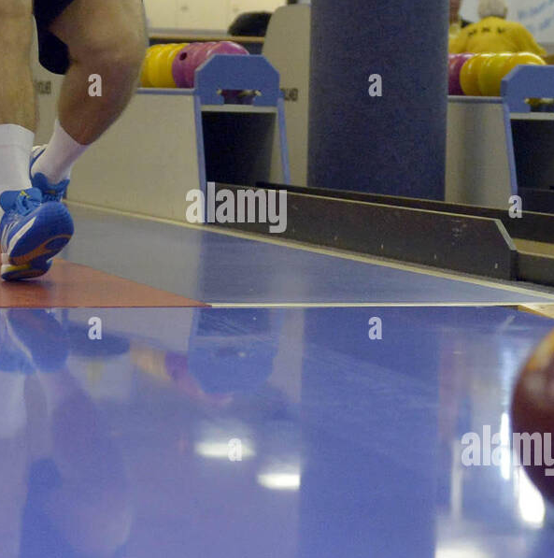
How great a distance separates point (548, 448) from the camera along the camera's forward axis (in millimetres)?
1631

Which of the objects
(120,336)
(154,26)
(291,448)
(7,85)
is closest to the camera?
(291,448)

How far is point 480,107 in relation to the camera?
5.86m

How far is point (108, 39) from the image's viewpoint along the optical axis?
11.5 ft

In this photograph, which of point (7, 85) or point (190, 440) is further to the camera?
point (7, 85)

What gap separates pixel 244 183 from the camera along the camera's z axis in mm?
6337

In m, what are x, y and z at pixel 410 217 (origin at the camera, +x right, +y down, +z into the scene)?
(0.38, -0.18, 4.44)

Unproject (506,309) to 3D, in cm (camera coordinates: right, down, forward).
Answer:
(49, 7, 334)

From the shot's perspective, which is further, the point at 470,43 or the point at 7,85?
the point at 470,43

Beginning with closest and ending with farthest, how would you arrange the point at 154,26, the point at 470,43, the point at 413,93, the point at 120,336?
the point at 120,336 → the point at 413,93 → the point at 470,43 → the point at 154,26

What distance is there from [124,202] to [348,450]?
449 cm

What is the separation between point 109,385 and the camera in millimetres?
2357

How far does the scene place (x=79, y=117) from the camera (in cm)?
361

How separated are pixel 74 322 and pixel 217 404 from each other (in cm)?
79

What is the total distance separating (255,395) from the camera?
7.60ft

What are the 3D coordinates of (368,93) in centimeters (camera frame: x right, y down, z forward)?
(32, -65, 545)

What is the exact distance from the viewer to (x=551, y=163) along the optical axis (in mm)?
6321

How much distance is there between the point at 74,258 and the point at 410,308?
1222 millimetres

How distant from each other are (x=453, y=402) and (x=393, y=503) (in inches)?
23.6

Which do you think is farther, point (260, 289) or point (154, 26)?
point (154, 26)

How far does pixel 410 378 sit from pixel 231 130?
4.03 m

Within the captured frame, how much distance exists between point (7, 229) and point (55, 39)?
633 millimetres

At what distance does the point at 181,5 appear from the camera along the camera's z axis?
19.2 metres
